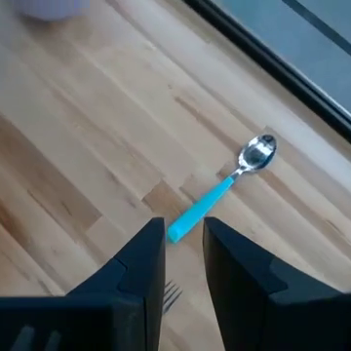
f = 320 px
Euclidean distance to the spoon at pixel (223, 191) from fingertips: 30.0 cm.
